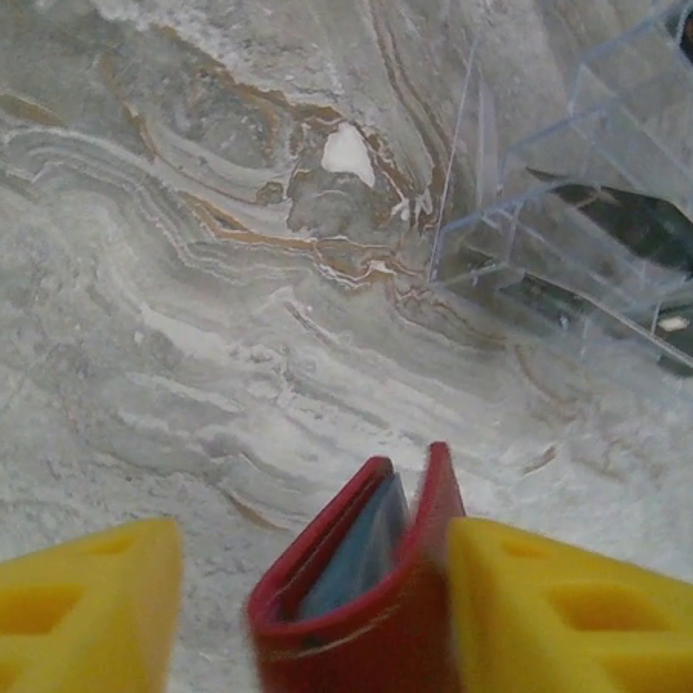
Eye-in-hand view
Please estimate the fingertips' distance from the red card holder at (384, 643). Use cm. Around 1.8 centimetres to the red card holder at (384, 643).
